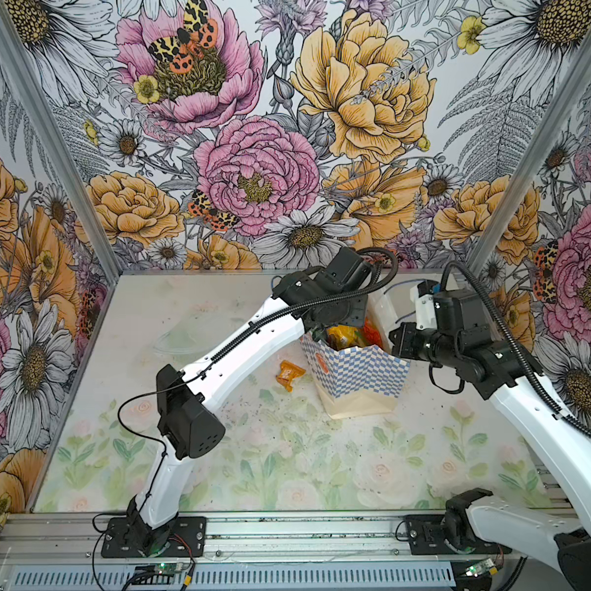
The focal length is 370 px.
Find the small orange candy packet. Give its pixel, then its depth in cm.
(289, 371), 97.9 cm
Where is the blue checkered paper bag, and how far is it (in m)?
(360, 381), 0.831 m
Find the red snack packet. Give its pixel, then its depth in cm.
(371, 334), 91.8 cm
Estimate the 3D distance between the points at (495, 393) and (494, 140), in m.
0.737
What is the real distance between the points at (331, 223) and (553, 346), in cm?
65.9
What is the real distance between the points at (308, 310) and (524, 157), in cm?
84.0
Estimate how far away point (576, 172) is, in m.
0.849
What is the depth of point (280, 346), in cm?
54.8
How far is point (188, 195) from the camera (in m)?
1.045
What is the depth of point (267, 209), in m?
1.083
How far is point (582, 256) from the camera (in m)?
0.836
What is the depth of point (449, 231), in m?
1.162
